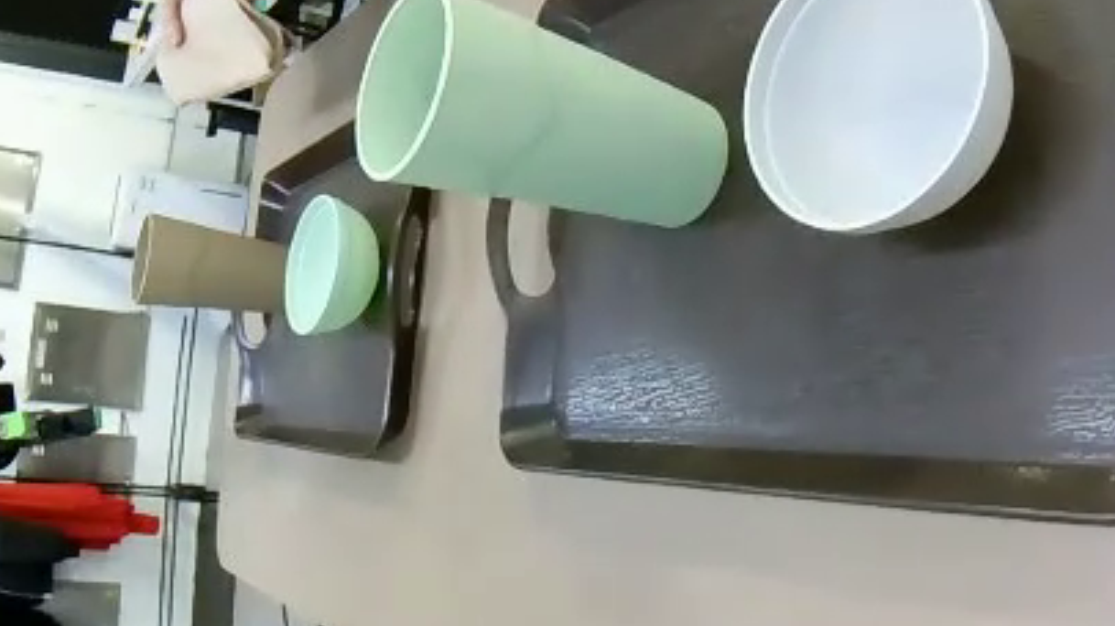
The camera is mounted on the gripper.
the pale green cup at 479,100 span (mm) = 170
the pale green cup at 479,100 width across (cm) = 7.3
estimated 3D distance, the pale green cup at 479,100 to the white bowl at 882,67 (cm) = 16.4
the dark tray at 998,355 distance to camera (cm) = 33.6
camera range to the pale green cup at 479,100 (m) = 0.375
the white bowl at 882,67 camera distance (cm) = 37.1
